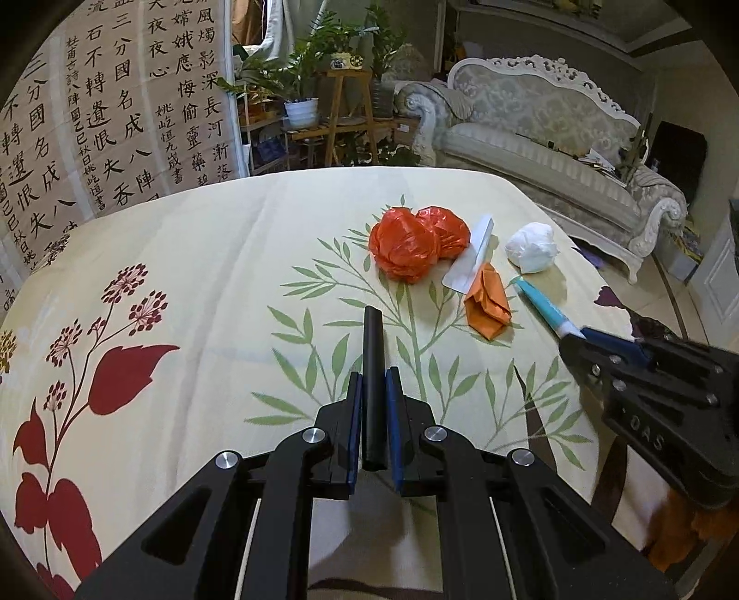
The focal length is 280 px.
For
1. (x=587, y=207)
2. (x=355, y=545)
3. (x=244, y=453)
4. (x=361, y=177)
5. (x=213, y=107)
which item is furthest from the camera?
(x=587, y=207)

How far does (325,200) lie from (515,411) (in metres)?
0.25

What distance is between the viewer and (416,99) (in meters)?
1.28

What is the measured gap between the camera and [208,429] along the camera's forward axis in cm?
11.5

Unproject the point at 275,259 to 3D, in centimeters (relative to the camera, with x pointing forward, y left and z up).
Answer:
(20.3, 7.3, 3.9)

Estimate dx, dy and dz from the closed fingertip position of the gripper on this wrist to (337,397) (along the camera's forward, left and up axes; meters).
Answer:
(0.003, 0.017, -0.008)

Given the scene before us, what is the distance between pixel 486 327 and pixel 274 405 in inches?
4.99

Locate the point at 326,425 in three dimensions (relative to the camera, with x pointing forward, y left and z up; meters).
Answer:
(0.086, 0.015, -0.037)

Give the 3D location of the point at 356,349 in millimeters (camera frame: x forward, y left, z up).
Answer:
(153, 9, -21)

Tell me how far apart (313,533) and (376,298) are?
13.8cm

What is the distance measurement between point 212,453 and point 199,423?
1.8 cm

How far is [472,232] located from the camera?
217mm

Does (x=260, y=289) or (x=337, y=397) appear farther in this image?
(x=260, y=289)

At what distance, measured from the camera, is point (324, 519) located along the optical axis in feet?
0.31

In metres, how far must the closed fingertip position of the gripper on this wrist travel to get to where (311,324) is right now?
0.06

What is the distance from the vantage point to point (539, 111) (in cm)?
136.3

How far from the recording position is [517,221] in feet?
0.85

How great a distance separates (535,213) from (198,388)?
35.8cm

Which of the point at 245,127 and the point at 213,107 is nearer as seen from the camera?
the point at 213,107

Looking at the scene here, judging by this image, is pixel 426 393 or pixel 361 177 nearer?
pixel 426 393

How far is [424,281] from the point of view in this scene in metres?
0.19

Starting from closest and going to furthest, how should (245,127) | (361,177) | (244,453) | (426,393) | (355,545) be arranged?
(355,545) → (244,453) → (426,393) → (361,177) → (245,127)

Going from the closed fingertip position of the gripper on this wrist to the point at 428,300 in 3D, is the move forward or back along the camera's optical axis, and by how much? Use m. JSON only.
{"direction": "forward", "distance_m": 0.050}

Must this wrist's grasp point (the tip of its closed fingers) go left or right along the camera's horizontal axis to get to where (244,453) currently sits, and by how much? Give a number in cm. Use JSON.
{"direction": "left", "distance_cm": 6.0}

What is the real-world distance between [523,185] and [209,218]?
1577 mm

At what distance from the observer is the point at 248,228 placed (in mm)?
232

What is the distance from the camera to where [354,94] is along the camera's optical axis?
1027 mm
